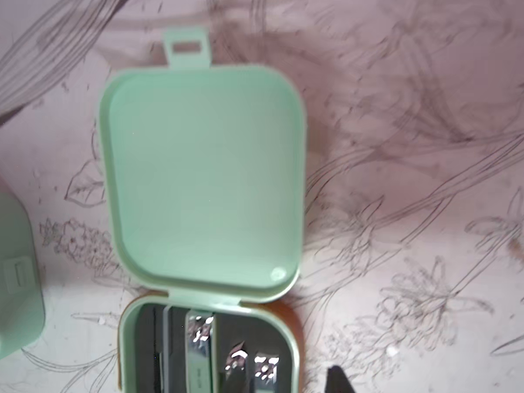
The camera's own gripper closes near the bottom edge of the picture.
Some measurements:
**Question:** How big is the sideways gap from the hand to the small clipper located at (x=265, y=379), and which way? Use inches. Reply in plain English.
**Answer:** 0.5 in left.

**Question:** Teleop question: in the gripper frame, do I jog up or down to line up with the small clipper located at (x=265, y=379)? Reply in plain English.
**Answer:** Go down.

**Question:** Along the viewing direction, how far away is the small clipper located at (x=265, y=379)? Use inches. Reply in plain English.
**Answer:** It's roughly 6.5 in from the lens.

